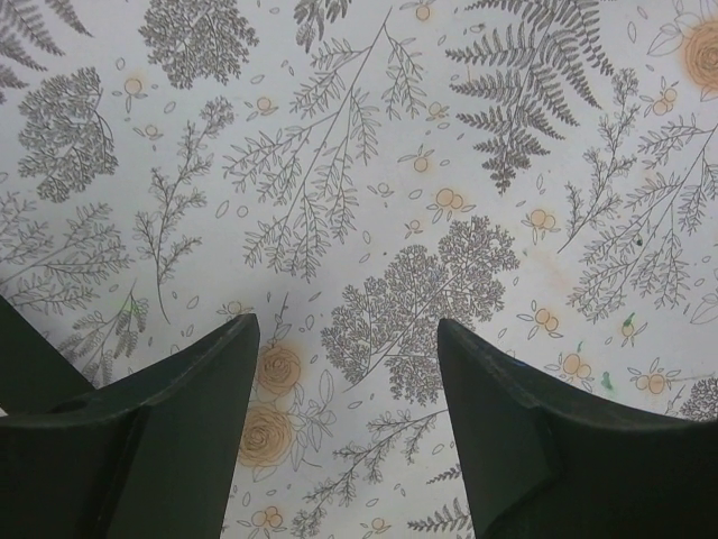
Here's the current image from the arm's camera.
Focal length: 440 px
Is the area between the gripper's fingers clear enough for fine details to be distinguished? Yes, the area is in focus and its fine details are clearly visible.
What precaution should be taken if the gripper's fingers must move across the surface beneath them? Avoid pressing hard or dragging.
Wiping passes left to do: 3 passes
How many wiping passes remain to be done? 3 passes
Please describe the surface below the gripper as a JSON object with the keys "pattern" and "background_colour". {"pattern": "flowers, ferns and leafy sprigs", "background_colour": "pale grey or white"}
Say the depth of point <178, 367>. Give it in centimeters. approximately 9.6 centimeters
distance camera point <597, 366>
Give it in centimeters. approximately 27.7 centimeters
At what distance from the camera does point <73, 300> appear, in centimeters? approximately 24.5 centimeters
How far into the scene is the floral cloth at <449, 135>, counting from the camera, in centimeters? approximately 26.0 centimeters
